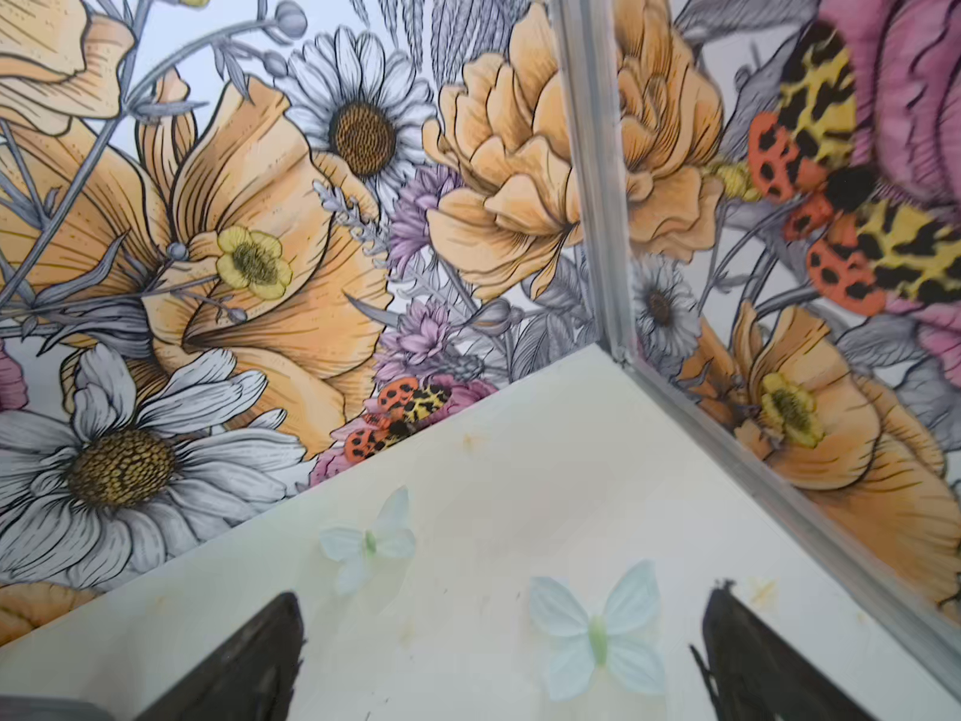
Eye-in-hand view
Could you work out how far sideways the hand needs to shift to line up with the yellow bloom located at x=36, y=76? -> 31.0 centimeters to the left
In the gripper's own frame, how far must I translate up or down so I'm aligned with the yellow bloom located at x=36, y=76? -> 13.5 centimeters up
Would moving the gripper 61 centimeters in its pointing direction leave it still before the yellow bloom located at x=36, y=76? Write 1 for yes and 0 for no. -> 0
